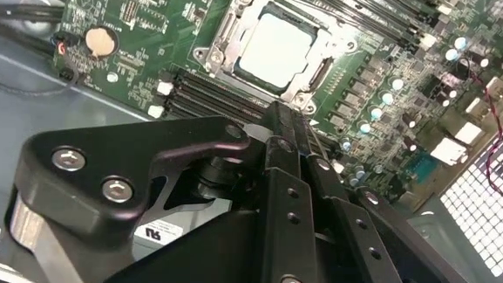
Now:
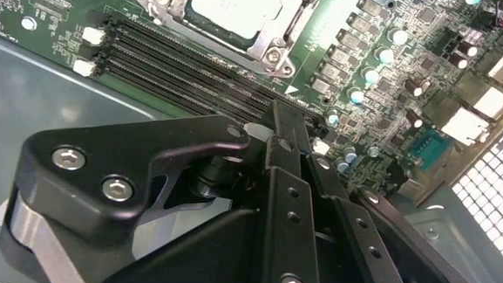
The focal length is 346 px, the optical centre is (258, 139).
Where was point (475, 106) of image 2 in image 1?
[456, 135]
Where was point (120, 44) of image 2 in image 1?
[182, 91]
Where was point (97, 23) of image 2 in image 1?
[169, 79]
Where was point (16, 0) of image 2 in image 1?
[104, 60]
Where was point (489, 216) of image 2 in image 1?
[466, 220]
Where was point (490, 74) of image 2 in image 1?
[467, 111]
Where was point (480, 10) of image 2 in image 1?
[457, 63]
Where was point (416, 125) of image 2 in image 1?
[411, 149]
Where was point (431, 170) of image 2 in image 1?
[424, 184]
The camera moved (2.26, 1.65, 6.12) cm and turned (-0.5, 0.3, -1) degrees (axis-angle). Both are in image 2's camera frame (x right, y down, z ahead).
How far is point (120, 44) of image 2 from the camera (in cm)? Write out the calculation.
In image 1: (182, 91)
Lens distortion: small
Without the rotation = (182, 91) rotated by (0.5, -0.3, 1) degrees = (181, 87)
Parallax in x = 181 - 120 = 61 px
Pixels from centre = 181 - 258 = -77 px
Depth = (focal length * move right - pixels from centre * move ahead) / parallax = (346 * 2.26 - (-77) * 6.12) / 61 = (781.96 - (-471.24)) / 61 = 1253.2 / 61 = 20.5 cm
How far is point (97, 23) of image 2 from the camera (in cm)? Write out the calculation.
In image 1: (169, 79)
Lens distortion: small
Without the rotation = (169, 79) rotated by (0.5, -0.3, 1) degrees = (168, 74)
Parallax in x = 168 - 97 = 71 px
Pixels from centre = 168 - 258 = -90 px
Depth = (focal length * move right - pixels from centre * move ahead) / parallax = (346 * 2.26 - (-90) * 6.12) / 71 = (781.96 - (-550.8)) / 71 = 1332.76 / 71 = 18.8 cm
